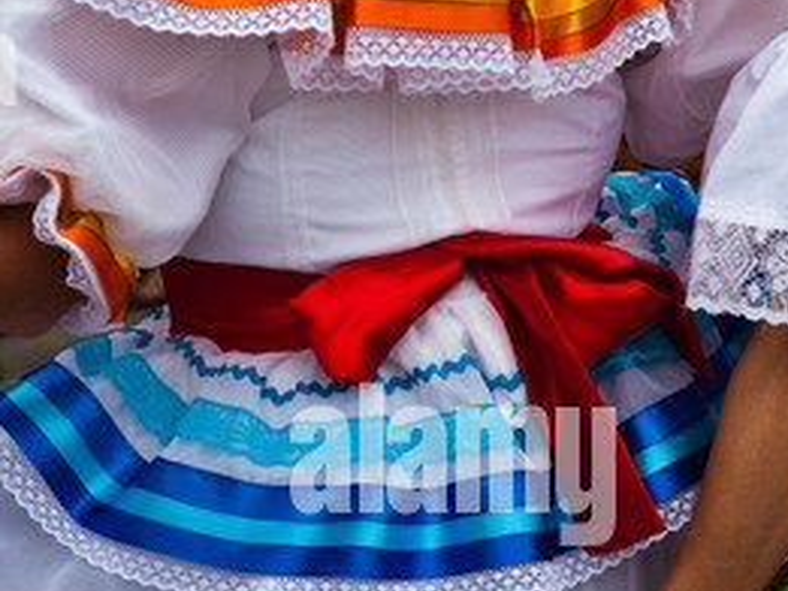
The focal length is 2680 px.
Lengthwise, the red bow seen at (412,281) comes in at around 0.32 m.
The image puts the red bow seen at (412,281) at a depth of 1.59 m.
